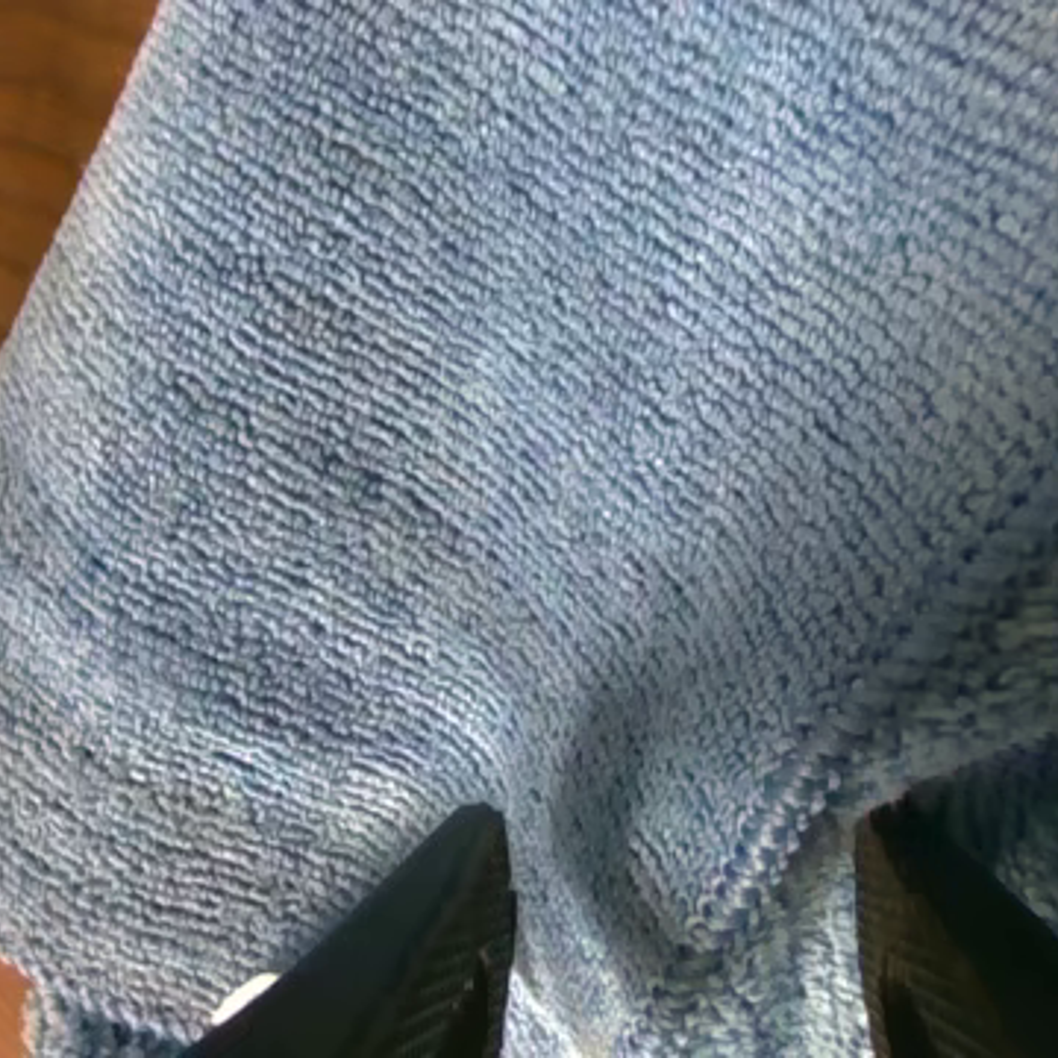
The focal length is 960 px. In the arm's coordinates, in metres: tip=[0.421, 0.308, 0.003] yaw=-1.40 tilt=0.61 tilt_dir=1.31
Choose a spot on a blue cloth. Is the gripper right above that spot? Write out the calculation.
Blue cloth: at (724, 415)
Where the gripper would land: (688, 855)
Gap right in the picture ≈ 0.002 m
Gap up in the picture ≈ 0.045 m
Picture right, in the arm's axes = (cos(yaw), sin(yaw)) = (cos(-1.40), sin(-1.40)) = (0.170, -0.985)
Picture up, in the arm's axes = (-sin(yaw), cos(yaw)) = (0.985, 0.170)
Move = gap right × picture right + gap up × picture up = 0.002 × (0.170, -0.985) + 0.045 × (0.985, 0.170) = (0.045, 0.006) m
New position = tip + move = (0.421, 0.308) + (0.045, 0.006) = (0.466, 0.314) m
Distance to move = √(0.045² + 0.006²) = 0.045 m
Lined up (within 0.02 m)? 0.045 ≥ 0.02, so no
